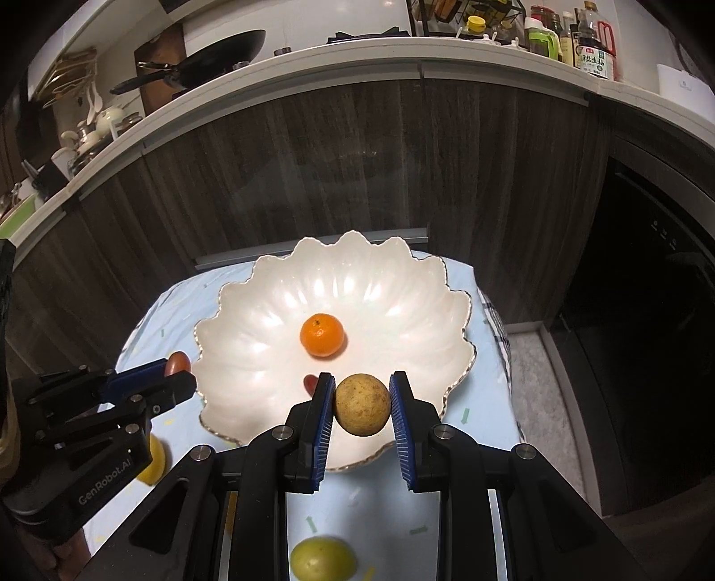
Looking through the camera, the point at (473, 128) is about 385 millimeters away.
The round tan fruit @ (362, 404) is at a depth of 102 millimeters.
The range offset of the point at (592, 370) beyond the point at (476, 326) is 202 millimeters.
As far as I can tell, the point at (261, 154) is 434 millimeters from the camera.
The distance between the lens and the point at (304, 471) is 62 millimeters.
